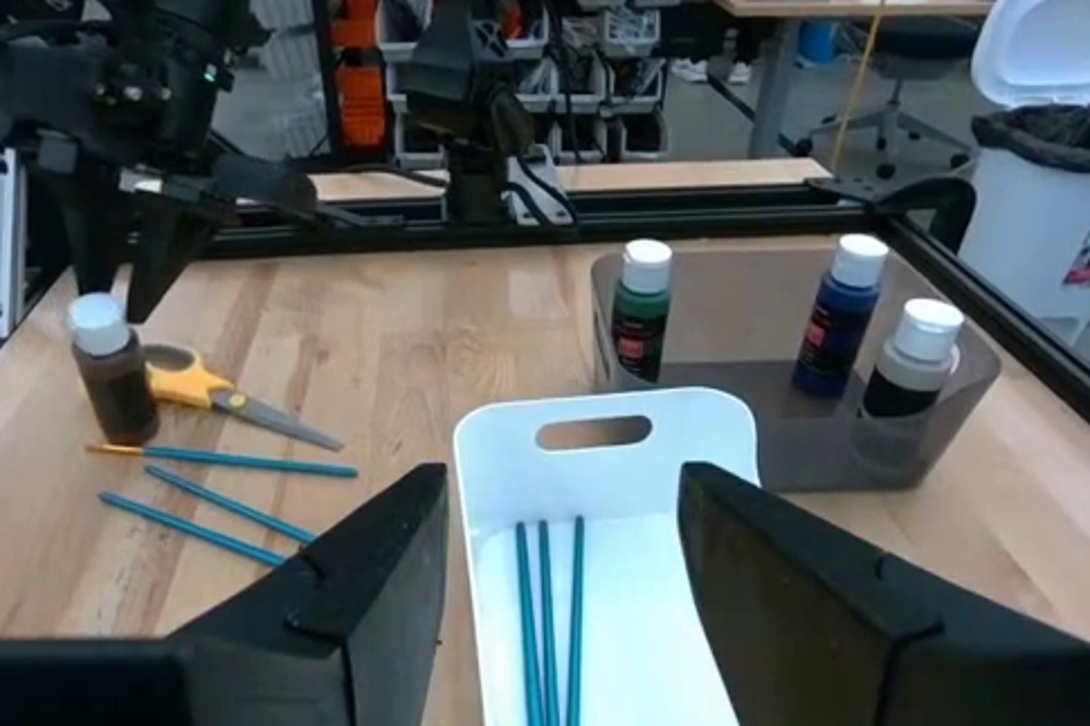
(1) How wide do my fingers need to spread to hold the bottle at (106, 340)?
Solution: Close to 34mm.
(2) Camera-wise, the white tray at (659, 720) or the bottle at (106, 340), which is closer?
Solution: The white tray is closest.
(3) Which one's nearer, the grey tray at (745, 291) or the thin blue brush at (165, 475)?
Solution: I'd say the thin blue brush.
